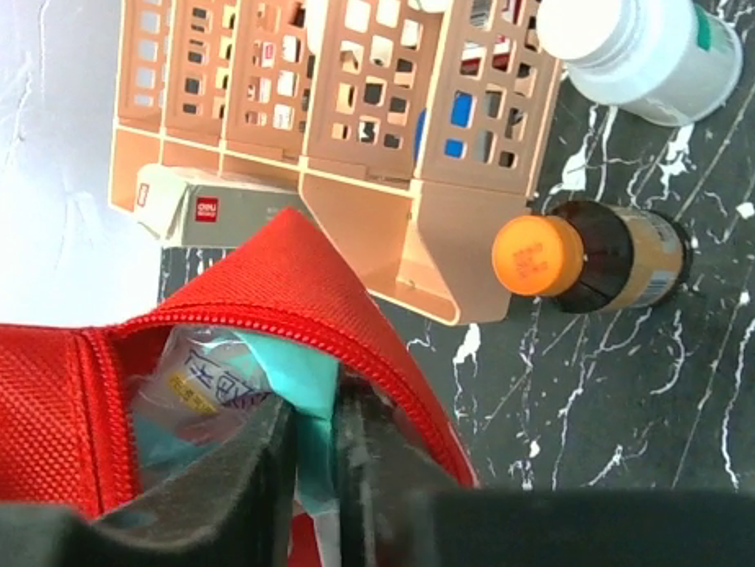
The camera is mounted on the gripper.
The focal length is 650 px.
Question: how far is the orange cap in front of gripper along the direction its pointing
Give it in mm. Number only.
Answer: 79

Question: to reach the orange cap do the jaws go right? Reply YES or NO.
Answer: YES

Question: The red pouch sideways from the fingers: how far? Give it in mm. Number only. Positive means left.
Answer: 49

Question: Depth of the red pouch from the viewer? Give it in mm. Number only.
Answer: 115

